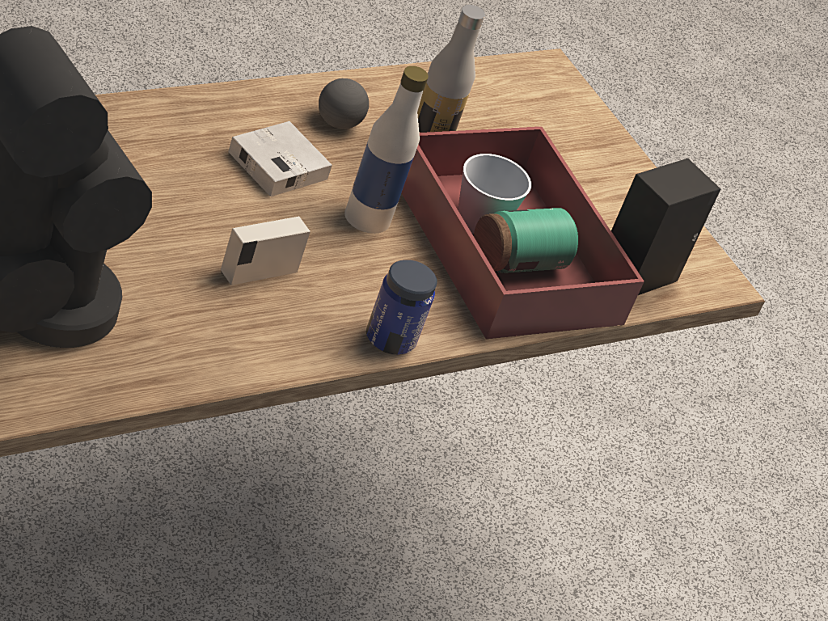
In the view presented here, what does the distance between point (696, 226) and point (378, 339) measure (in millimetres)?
465

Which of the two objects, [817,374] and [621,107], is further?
[621,107]

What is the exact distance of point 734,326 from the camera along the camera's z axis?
3.935m

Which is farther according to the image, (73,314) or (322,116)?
(322,116)

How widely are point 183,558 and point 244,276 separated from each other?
73.9cm

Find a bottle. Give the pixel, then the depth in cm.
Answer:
(451, 76), 275.9 cm

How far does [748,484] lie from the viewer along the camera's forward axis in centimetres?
363.2

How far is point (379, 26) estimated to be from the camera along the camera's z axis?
170.60 inches

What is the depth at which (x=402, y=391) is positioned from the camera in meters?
3.569

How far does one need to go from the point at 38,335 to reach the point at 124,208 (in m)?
0.193

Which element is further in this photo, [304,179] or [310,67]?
[310,67]

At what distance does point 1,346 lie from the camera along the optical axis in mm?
2401

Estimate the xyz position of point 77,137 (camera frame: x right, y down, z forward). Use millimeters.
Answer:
(-343, -177, 2208)

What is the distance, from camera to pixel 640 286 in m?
2.679

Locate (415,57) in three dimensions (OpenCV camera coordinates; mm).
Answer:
(2, -500, 4286)

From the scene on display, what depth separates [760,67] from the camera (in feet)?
15.120

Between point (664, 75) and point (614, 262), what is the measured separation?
1832 mm

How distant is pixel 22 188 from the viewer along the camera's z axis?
7.408 feet
